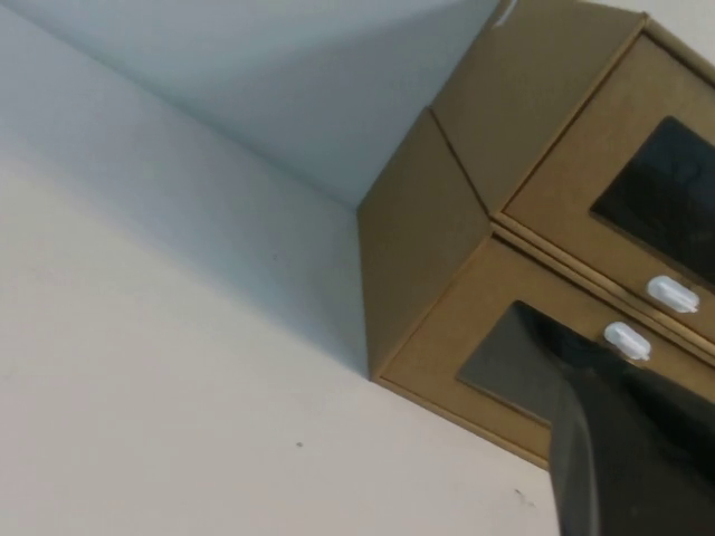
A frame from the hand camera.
1. Estimate the camera's range to pixel [447, 405]. In inches, please.
17.4
2. How far is pixel [217, 392] from where the picture was taken, in inches?
13.3
3. Give the depth of pixel [321, 109] relative to the camera. In inches, please.
24.1
4. Report the depth value at pixel [661, 513]. In inches, please.
2.8
5. Estimate the distance between the camera and pixel [649, 471]. In inches, please.
3.2
6. Which one's further back, pixel [371, 409] or pixel [563, 447]?
pixel [371, 409]
7. What is the distance between pixel [321, 109] and pixel [371, 409], measured point to point, in inches?
12.3
